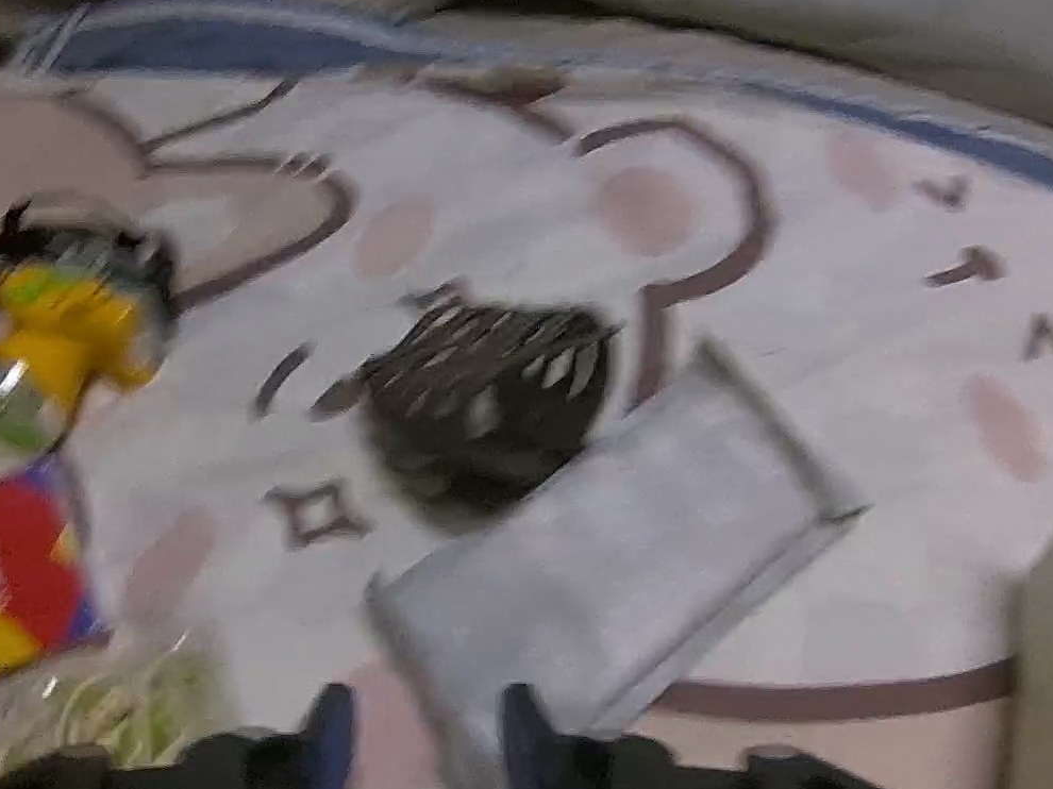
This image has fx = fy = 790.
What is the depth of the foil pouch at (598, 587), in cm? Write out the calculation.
Real size ≈ 6.4 cm
Edges: (524, 503), (678, 676)
Size in the image = √((678 - 524)² + (676 - 503)²) = 232 px
Depth = focal length · real size / size in the image = 790 · 6.4 / 232 = 21.8 cm
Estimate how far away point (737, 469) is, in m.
0.219
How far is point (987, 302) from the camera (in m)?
0.254
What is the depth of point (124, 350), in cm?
29.5
